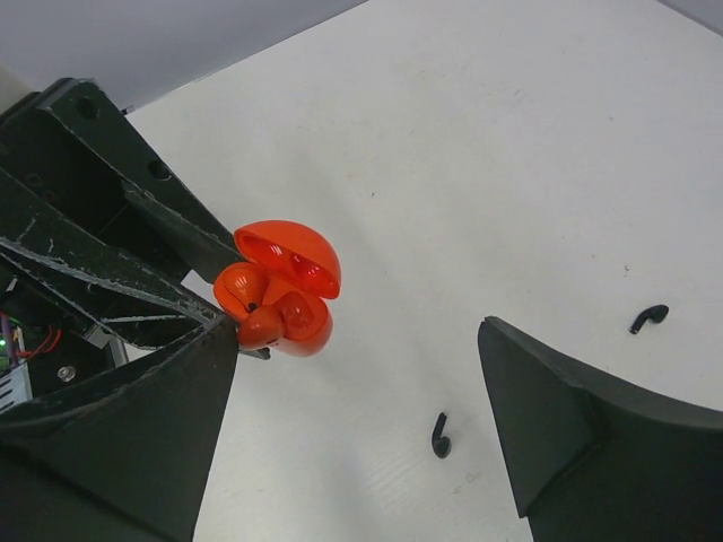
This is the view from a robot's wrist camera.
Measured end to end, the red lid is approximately 42 millimetres.
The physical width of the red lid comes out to 21 millimetres.
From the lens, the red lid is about 159 millimetres away.
